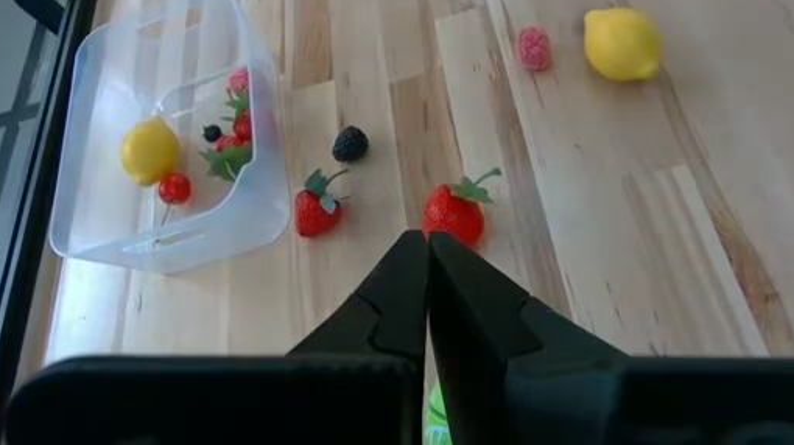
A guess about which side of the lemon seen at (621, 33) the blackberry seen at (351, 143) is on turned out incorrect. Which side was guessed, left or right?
right
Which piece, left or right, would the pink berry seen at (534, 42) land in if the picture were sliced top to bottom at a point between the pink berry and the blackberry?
right
